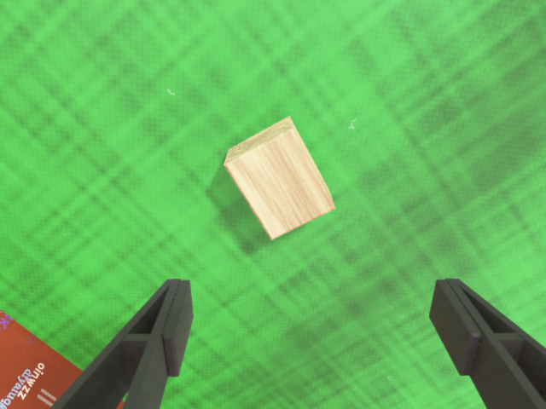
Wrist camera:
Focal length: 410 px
* **the point at (148, 3) compared to the point at (107, 274), nearer:** the point at (148, 3)
* **camera depth of the block at (279, 179):** 0.127 m
* **the point at (344, 146) depth:** 0.142 m
* **the point at (328, 129) camera distance:** 0.139 m
